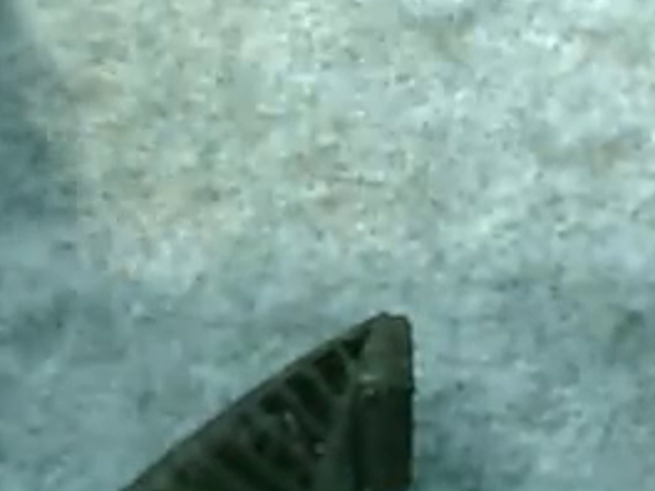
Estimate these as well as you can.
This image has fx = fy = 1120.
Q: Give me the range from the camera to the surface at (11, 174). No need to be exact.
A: Roughly 5 inches.
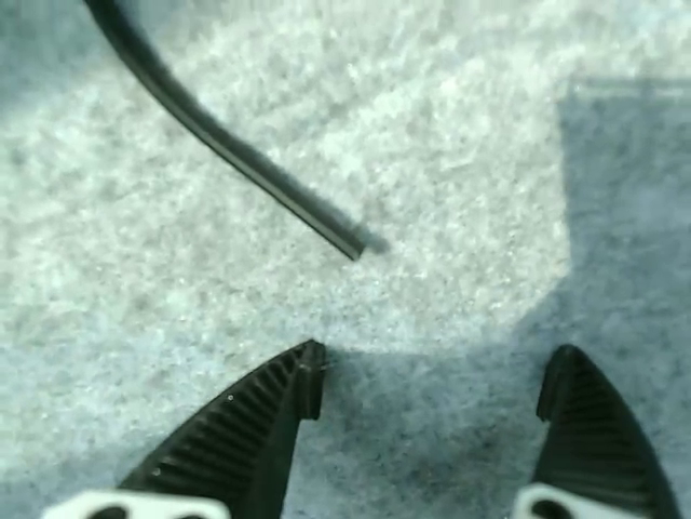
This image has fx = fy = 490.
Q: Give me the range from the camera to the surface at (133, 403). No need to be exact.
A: Roughly 5 inches.
